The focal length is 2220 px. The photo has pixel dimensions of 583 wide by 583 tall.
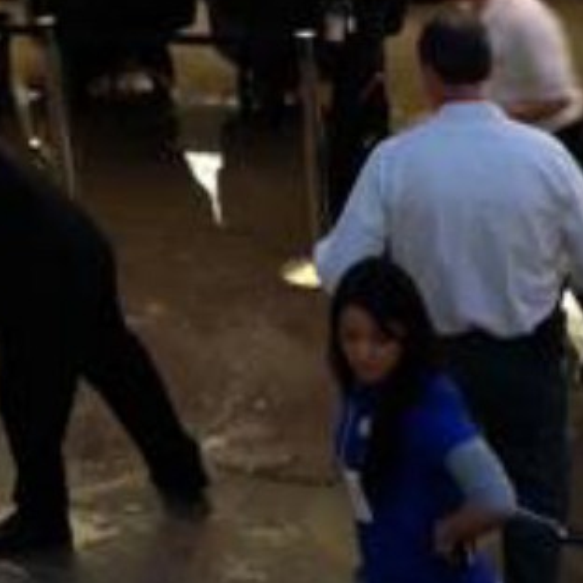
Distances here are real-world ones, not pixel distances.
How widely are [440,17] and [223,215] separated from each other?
13.1 ft

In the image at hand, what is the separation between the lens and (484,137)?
4.76 m

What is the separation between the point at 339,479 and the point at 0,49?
3.90 meters

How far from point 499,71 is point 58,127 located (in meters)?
2.54

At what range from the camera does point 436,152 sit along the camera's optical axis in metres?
4.76

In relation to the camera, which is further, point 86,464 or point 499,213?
point 86,464

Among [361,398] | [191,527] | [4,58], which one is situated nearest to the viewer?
[361,398]

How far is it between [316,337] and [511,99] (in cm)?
144

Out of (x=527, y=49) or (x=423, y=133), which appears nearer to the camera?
(x=423, y=133)

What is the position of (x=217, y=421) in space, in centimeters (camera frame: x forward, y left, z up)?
(708, 24, -41)

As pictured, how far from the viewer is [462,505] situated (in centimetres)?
436

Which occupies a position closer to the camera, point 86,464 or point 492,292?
point 492,292

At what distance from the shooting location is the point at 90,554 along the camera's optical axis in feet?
20.6

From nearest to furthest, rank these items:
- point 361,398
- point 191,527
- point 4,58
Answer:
point 361,398 < point 191,527 < point 4,58

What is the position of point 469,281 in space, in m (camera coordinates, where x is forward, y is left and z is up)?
(4.82, -0.39, 0.02)

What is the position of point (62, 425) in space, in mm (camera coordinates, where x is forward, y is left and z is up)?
(6182, 636, -371)

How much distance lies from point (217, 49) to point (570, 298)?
3311 mm

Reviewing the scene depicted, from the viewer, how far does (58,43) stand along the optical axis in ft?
28.7

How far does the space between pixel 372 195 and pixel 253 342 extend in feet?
9.47

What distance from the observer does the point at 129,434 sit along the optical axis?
21.7 feet

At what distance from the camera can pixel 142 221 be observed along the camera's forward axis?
29.6 ft

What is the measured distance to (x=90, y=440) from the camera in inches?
275

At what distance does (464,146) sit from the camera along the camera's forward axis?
4752mm
